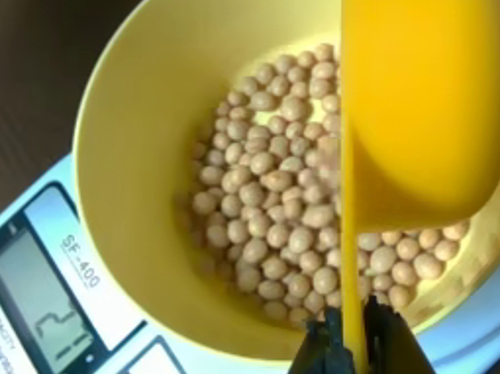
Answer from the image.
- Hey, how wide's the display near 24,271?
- 1.8 centimeters.
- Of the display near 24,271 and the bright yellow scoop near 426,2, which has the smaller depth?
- The bright yellow scoop.
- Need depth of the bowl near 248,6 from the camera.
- 19.5 centimeters.
